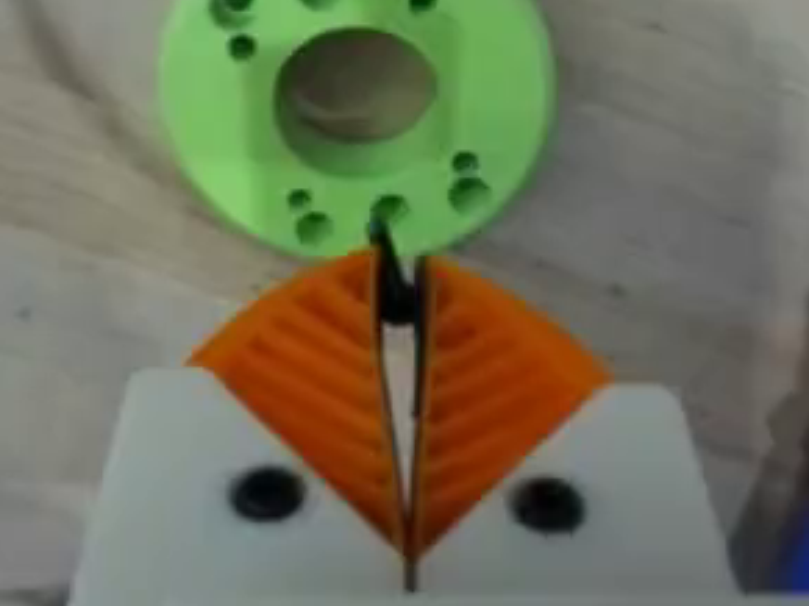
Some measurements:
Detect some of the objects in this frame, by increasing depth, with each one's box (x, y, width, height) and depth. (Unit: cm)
black plastic part: [509, 475, 78, 62], 11.6 cm
black plastic part: [228, 464, 78, 59], 12.0 cm

